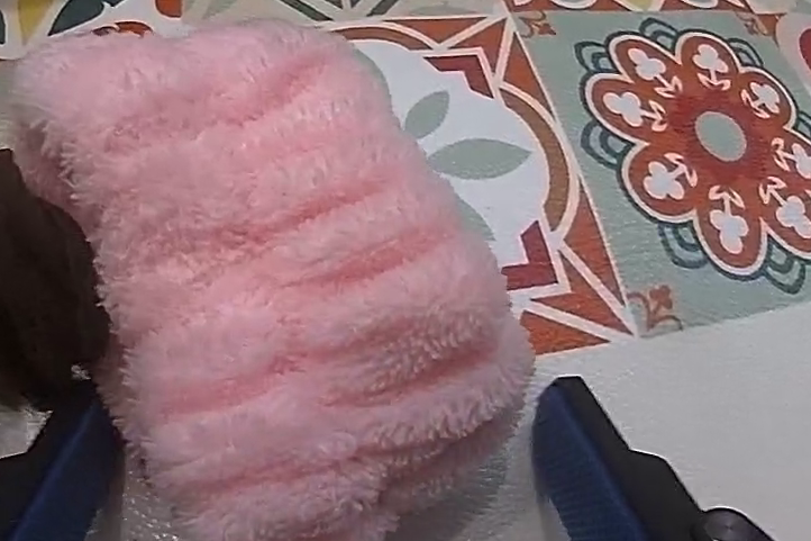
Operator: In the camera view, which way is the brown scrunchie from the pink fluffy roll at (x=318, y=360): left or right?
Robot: left
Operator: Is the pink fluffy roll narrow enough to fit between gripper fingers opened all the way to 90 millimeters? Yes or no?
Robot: Yes
